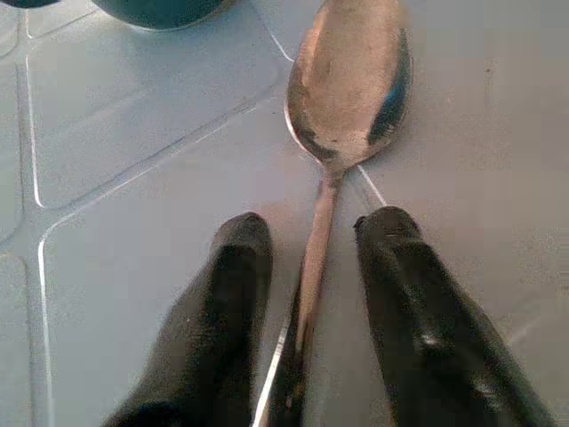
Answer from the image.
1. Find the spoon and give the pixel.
column 352, row 81
